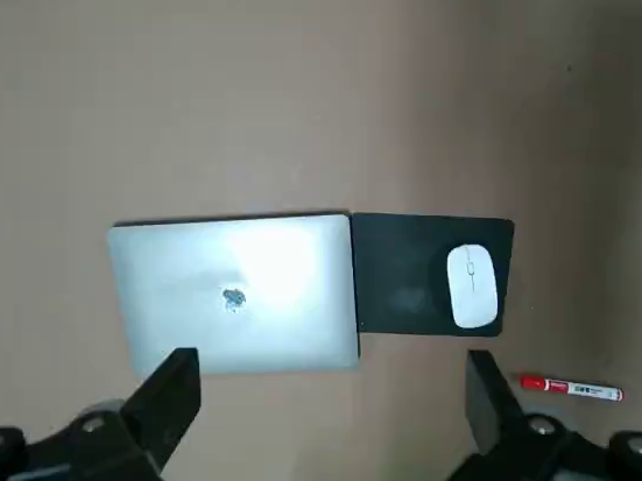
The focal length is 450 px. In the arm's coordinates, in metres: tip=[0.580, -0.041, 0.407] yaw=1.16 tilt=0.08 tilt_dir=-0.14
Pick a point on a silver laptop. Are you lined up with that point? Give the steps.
Silver laptop: pixel (237, 289)
Spot straight below the gripper: (351, 181)
Gap right in the image ≈ -0.148 m
Gap up in the image ≈ -0.136 m
Image right, in the arm's axes = (cos(yaw), sin(yaw)) = (cos(1.16), sin(1.16)) = (0.399, 0.917)
Image up, in the arm's axes = (-sin(yaw), cos(yaw)) = (-0.917, 0.399)
Move = gap right × image right + gap up × image up = -0.148 × (0.399, 0.917) + (-0.136) × (-0.917, 0.399) = (0.066, -0.190) m
Goal = tip + move = (0.580, -0.041) + (0.066, -0.190) = (0.646, -0.231) m
Length of the move = √(0.066² + (-0.190)²) = 0.201 m
Lined up (within 0.02 m)? 0.201 ≥ 0.02, so no
